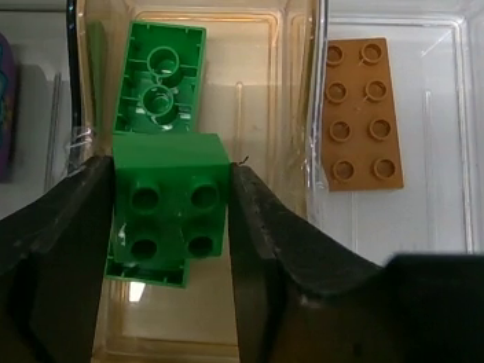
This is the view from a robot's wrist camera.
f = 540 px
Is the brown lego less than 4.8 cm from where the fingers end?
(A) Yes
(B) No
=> B
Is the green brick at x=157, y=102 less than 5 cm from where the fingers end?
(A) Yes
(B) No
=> B
